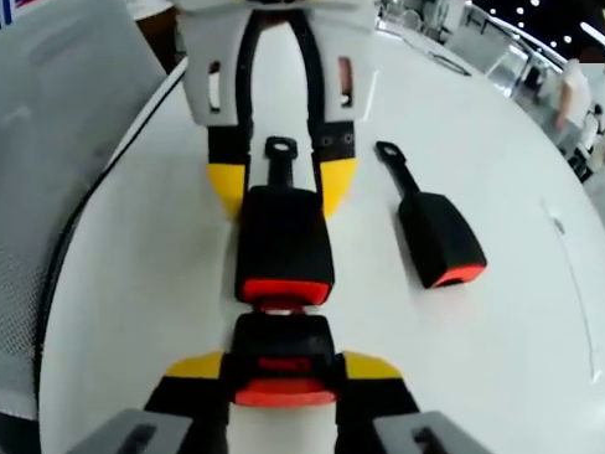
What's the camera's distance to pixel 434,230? Approx. 16cm.
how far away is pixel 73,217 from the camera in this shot Approx. 15cm.
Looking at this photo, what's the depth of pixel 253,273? Approx. 12cm.
